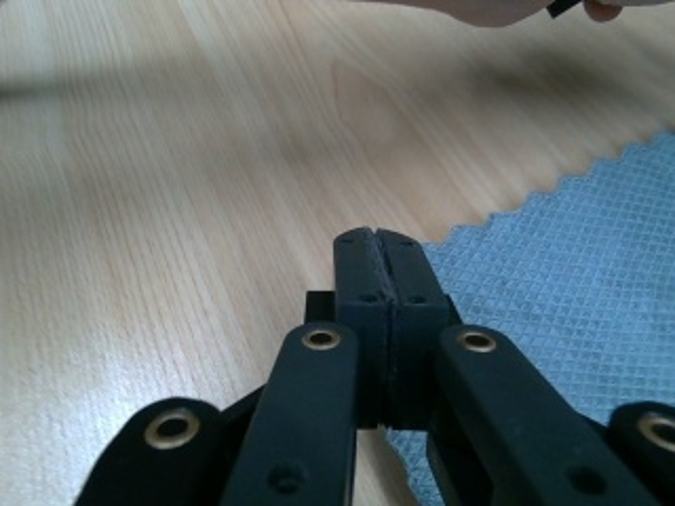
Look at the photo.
Question: Compare the depth of pixel (226, 298) and pixel (60, 152); which is closer to the camera?
Answer: pixel (226, 298)

Question: Estimate depth: pixel (450, 456).
Answer: about 6.9 centimetres

Question: Say which is nearer to the lens: pixel (254, 289) or pixel (51, 123).
Answer: pixel (254, 289)

